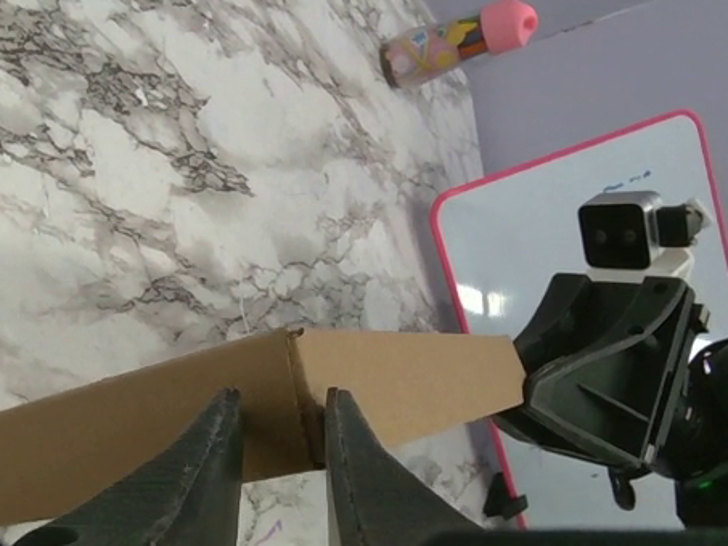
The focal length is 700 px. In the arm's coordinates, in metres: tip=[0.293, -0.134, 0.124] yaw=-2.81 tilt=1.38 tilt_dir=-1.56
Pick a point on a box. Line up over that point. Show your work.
Box: at (29, 460)
Spot straight below the gripper: (117, 425)
Error right in the picture ≈ 0.001 m
Error up in the picture ≈ -0.007 m
Picture right, in the arm's axes = (cos(yaw), sin(yaw)) = (cos(-2.81), sin(-2.81)) = (-0.946, -0.326)
Picture up, in the arm's axes = (-sin(yaw), cos(yaw)) = (0.326, -0.946)
Move = error right × picture right + error up × picture up = 0.001 × (-0.946, -0.326) + (-0.007) × (0.326, -0.946) = (-0.003, 0.006) m
New position = tip + move = (0.293, -0.134) + (-0.003, 0.006) = (0.290, -0.128) m
Distance to move = √((-0.003)² + 0.006²) = 0.007 m
Lined up before the move (within 0.02 m)? 0.007 < 0.02, so yes
